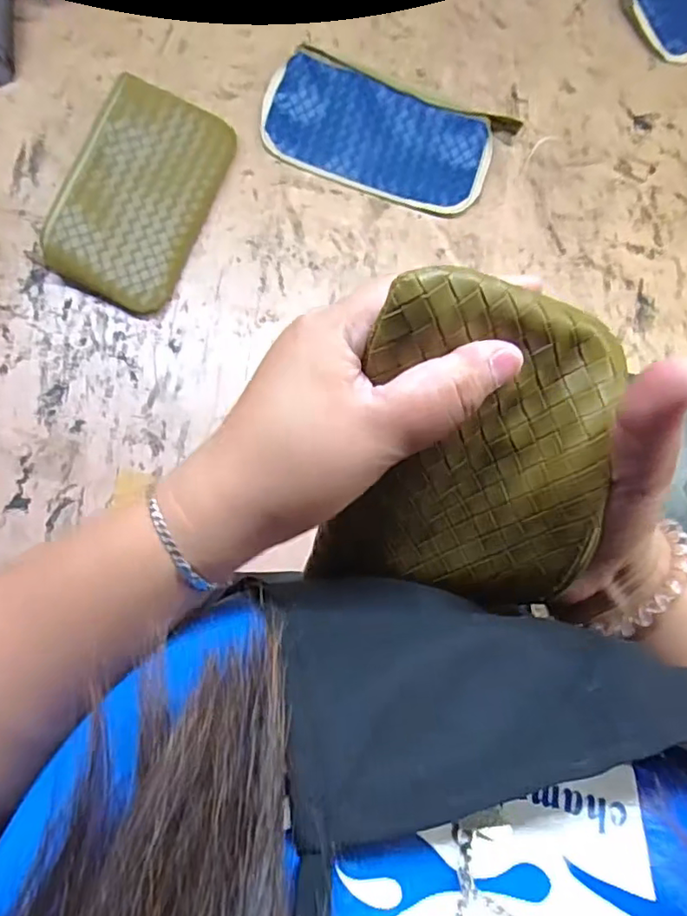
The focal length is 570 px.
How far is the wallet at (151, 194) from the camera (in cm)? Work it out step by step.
Edges: (189, 102), (92, 294)
Actual span: about 19.8 cm
Span in the image = sqrt((189 - 92)^2 + (294 - 102)^2) = 215 px
Distance = focal length * actual span / span in the image = 570 * 19.8 / 215 = 52.5 cm
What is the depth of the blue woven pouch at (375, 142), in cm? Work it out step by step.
Edges: (264, 94), (486, 172)
Actual span: about 23.5 cm
Span in the image = sqrt((486 - 264)^2 + (172 - 94)^2) = 235 px
Distance = focal length * actual span / span in the image = 570 * 23.5 / 235 = 57.0 cm
